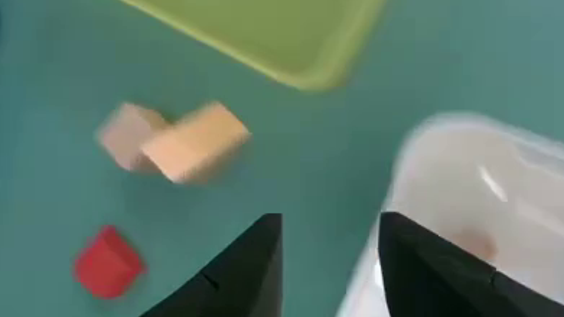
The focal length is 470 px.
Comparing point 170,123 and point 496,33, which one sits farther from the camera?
point 170,123

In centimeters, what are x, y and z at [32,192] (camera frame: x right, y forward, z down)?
(-17.5, 33.5, 2.4)

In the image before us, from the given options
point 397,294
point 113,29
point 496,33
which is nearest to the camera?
point 397,294

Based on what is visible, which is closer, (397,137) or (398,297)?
(398,297)

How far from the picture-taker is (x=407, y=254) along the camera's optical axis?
0.085 m

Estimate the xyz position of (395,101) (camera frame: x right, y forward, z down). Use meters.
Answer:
(0.065, 0.267, -0.033)

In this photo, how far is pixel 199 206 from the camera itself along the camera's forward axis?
0.977 feet

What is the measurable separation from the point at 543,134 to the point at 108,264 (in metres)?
0.265

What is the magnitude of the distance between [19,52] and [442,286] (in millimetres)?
361

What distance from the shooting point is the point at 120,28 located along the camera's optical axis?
0.322 metres

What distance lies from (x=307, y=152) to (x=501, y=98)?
11.1 centimetres

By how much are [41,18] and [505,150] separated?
31.9cm

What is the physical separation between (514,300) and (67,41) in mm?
341

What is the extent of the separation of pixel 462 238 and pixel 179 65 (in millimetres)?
202

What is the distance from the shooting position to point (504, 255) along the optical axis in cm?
24.3

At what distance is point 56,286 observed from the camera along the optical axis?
12.79 inches

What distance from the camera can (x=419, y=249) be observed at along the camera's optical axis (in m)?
0.083

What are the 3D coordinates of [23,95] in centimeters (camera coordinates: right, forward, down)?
(-18.5, 34.2, -4.5)

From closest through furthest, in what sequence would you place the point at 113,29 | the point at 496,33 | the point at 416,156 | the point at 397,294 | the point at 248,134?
1. the point at 397,294
2. the point at 416,156
3. the point at 496,33
4. the point at 248,134
5. the point at 113,29

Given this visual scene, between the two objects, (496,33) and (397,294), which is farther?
(496,33)

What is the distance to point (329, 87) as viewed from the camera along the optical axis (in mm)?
278

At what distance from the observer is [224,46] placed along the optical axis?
291mm

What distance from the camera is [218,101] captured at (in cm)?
29.9
